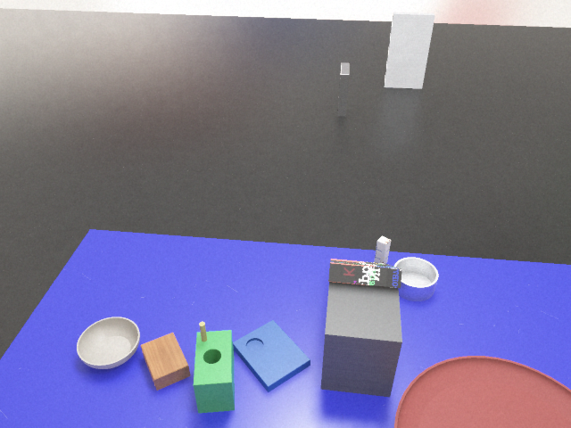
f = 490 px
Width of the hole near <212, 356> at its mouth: 2.4 cm
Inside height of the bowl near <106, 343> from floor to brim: 2.3 cm
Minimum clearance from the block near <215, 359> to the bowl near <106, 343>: 9.0 cm
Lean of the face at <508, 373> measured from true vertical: 67 deg
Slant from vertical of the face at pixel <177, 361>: 90 deg
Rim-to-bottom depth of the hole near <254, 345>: 0.5 cm
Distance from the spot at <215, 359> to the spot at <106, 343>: 18.2 cm
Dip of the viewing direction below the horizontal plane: 37 deg
